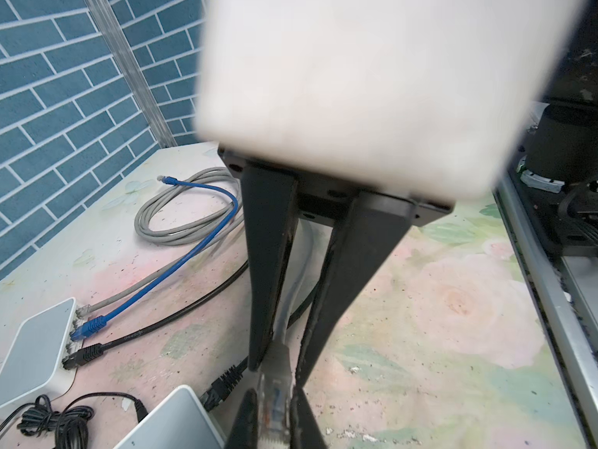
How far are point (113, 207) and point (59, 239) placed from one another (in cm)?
11.1

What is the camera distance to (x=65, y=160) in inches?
20.33

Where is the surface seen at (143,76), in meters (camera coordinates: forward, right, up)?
(0.678, -0.414, 0.361)

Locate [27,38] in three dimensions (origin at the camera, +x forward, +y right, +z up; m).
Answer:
(0.467, -0.511, 0.327)

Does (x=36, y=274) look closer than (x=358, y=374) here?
No

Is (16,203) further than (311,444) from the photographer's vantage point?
Yes

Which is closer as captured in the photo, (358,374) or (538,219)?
(358,374)

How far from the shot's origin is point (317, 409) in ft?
0.584

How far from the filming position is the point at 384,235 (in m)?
0.092

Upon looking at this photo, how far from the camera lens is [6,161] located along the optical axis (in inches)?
16.76

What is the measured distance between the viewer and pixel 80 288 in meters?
0.333

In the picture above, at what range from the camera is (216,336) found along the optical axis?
237mm

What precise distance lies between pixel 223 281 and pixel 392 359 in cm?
18.6

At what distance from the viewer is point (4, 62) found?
1.421ft

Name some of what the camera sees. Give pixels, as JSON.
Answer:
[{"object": "grey cable", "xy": [285, 300]}]

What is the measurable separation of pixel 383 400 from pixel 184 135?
0.793 meters

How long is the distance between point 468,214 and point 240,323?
259 millimetres

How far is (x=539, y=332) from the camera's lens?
197 millimetres
